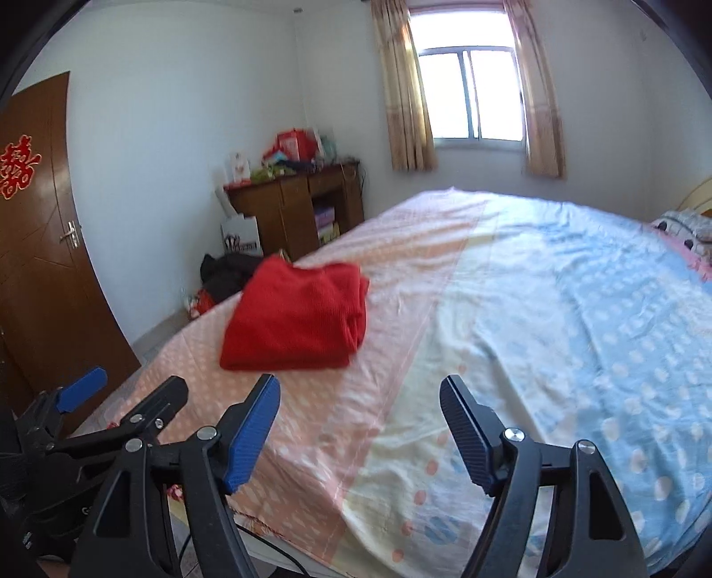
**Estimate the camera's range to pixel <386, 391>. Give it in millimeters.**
Approximately 267 millimeters

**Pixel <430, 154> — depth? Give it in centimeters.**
Approximately 191 centimeters

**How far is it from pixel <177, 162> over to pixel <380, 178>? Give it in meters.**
Approximately 1.67 meters

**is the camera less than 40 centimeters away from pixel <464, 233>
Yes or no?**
No

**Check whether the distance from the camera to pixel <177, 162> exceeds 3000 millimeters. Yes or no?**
No

